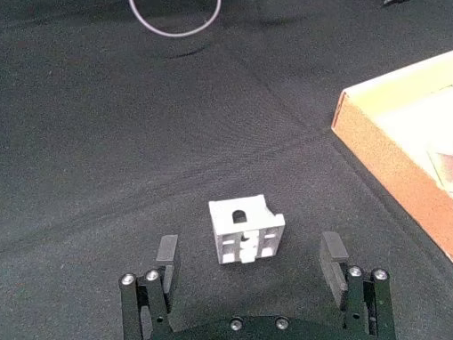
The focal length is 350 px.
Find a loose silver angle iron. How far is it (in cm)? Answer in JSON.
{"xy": [246, 231], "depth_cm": 17.3}
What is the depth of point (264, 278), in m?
0.20
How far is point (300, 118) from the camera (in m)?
0.28
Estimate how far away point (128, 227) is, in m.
0.22
